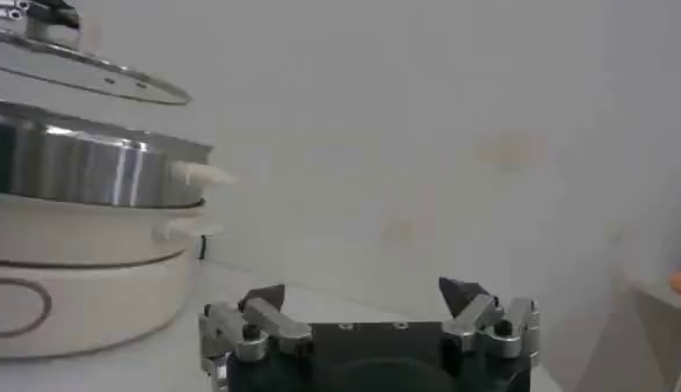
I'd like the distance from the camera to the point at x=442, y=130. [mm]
658mm
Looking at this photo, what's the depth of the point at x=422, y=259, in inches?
26.6in
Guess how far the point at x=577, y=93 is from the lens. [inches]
24.3in
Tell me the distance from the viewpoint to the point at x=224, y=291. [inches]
23.7in
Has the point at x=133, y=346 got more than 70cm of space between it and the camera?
No
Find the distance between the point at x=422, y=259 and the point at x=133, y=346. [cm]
46.1cm
